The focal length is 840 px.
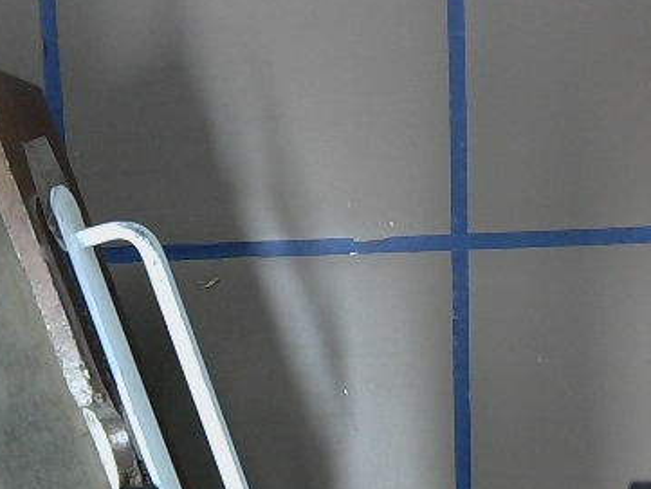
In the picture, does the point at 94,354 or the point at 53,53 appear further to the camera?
the point at 53,53

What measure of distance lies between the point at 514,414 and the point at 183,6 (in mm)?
313

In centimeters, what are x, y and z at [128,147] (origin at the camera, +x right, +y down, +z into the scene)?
(-11.7, -5.8, 51.1)

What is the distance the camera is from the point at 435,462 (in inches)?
20.25

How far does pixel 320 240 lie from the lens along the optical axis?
508mm

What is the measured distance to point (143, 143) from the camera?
0.510 metres

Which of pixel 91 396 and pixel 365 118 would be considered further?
pixel 365 118

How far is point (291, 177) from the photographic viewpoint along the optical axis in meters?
0.507

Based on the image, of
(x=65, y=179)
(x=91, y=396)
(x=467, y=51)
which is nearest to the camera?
(x=91, y=396)

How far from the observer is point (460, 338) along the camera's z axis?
50.8 cm

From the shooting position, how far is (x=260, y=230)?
1.673 ft

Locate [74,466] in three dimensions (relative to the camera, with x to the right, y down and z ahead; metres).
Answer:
(-0.132, 0.117, 0.439)

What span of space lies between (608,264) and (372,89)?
0.570 ft

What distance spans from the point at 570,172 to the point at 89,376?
30.1cm

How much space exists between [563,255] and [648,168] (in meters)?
0.069

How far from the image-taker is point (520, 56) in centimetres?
49.5

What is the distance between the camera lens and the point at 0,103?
1.142ft

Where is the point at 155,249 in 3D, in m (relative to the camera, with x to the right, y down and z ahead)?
(-0.073, 0.002, 0.364)

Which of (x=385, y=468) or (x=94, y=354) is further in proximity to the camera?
(x=385, y=468)

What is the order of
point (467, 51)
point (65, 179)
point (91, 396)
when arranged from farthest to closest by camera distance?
point (467, 51), point (65, 179), point (91, 396)

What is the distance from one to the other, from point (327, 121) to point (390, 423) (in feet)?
0.611

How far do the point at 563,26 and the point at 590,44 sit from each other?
0.019m

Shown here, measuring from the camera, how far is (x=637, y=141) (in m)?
0.495
